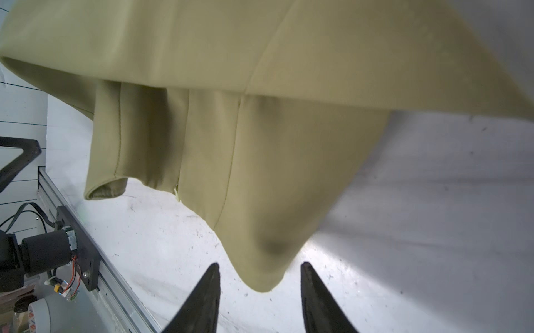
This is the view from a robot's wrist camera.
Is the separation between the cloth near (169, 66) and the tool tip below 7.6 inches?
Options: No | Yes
Yes
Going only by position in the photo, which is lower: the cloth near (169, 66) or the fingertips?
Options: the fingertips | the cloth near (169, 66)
the fingertips
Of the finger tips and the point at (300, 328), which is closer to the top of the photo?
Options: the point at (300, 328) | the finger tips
the finger tips
